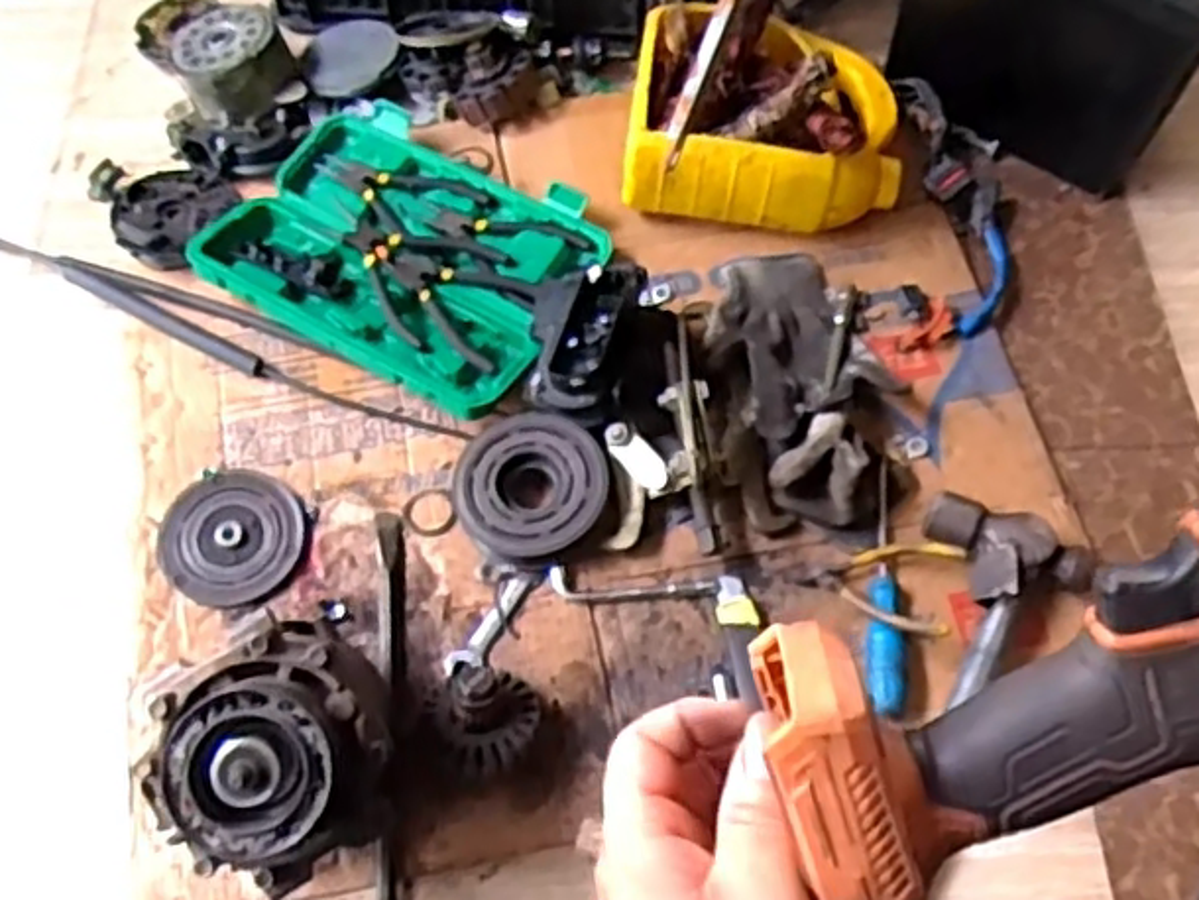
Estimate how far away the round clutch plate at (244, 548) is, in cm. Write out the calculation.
Opposite edges: (156, 540), (312, 540)
Real span ≈ 11.8 cm
Apparent span = 312 - 156 = 156 px
Focal length ≈ 1100 px
Distance = focal length * real span / apparent span = 1100 * 11.8 / 156 = 83.2 cm
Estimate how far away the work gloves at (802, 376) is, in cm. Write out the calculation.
Opposite edges: (782, 254), (832, 528)
Real span ≈ 21.6 cm
Apparent span = sqrt((832 - 782)^2 + (528 - 254)^2) = 279 px
Distance = focal length * real span / apparent span = 1100 * 21.6 / 279 = 85.2 cm
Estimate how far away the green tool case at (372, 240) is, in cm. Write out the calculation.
Opposite edges: (227, 211), (529, 370)
Real span ≈ 28.5 cm
Apparent span = sqrt((529 - 227)^2 + (370 - 211)^2) = 341 px
Distance = focal length * real span / apparent span = 1100 * 28.5 / 341 = 91.9 cm
